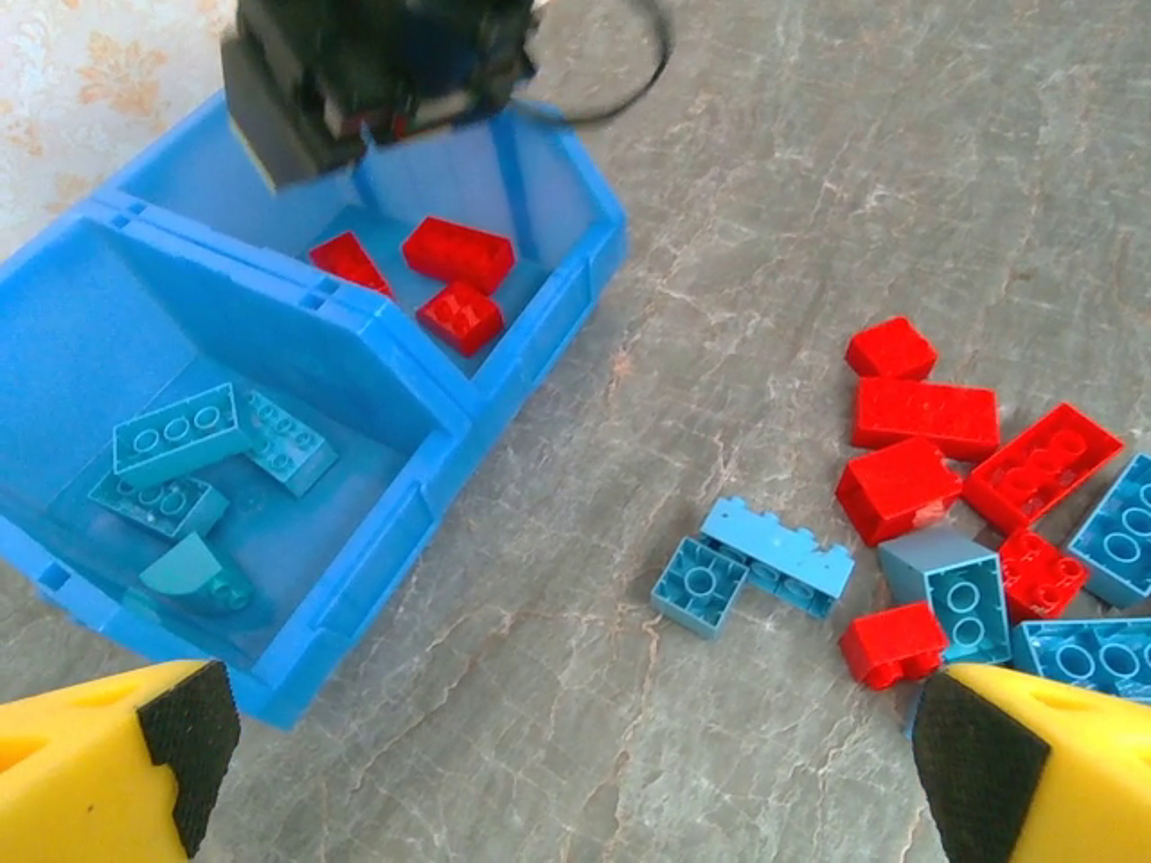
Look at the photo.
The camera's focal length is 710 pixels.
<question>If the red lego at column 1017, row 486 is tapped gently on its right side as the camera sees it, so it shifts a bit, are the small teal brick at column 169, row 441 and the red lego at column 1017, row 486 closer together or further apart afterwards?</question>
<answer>Closer together</answer>
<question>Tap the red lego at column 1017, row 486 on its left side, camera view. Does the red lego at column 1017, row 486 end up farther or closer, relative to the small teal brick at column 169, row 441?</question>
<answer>Farther</answer>
